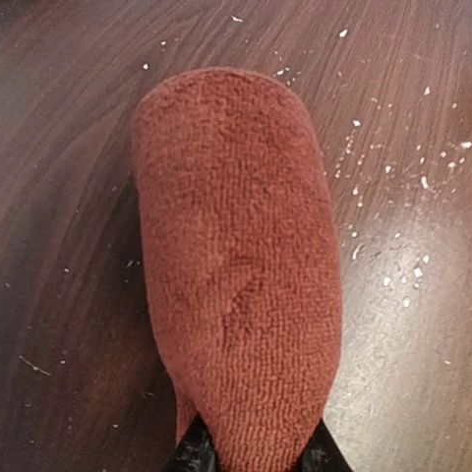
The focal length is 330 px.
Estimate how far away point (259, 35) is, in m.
0.171
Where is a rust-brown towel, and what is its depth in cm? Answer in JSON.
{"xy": [240, 248], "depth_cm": 6.9}
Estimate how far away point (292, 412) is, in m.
0.064
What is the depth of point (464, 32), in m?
0.195
